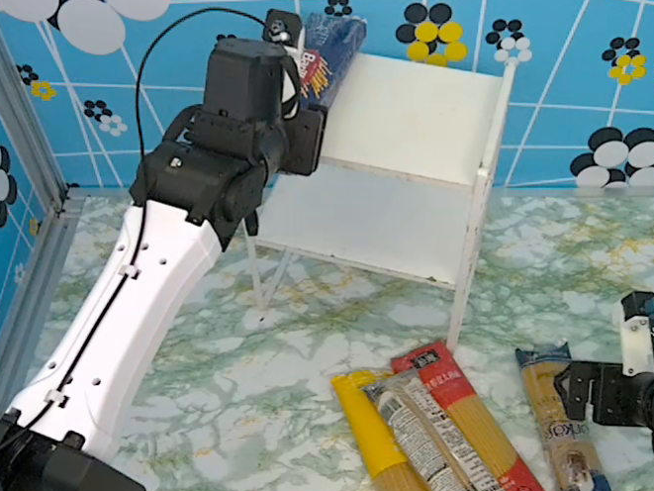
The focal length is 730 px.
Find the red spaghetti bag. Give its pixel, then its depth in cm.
(430, 364), 98.4 cm
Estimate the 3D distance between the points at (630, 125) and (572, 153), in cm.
10.3
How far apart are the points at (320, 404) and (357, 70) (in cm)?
43.9
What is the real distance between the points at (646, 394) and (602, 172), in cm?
58.5
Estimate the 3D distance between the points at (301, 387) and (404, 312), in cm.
19.5
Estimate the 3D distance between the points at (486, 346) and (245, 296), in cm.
36.2
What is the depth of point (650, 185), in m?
1.259
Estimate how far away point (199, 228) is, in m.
0.523
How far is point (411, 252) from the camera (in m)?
0.933
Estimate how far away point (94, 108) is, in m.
1.142
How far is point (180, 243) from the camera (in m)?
0.517
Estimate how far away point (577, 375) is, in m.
0.800
